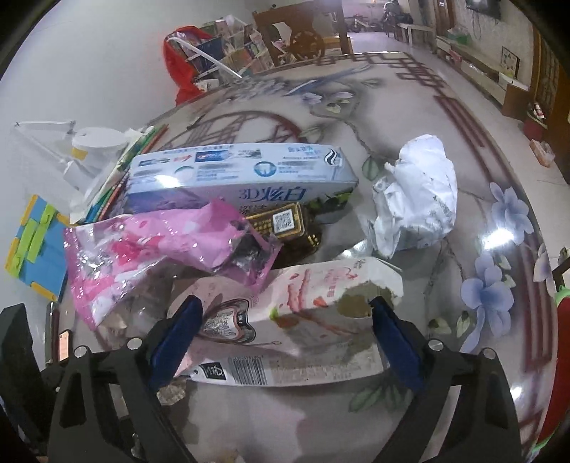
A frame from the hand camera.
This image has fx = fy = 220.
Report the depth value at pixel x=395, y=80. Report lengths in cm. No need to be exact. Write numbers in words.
twenty-six centimetres
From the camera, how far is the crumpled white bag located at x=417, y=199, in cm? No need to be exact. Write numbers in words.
eleven centimetres
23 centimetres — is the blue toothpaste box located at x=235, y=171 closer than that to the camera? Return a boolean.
true
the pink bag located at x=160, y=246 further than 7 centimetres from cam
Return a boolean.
true
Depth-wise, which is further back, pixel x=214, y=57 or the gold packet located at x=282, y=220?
pixel x=214, y=57
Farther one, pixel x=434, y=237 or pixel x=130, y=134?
pixel x=130, y=134
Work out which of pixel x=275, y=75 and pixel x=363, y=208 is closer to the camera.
pixel x=363, y=208
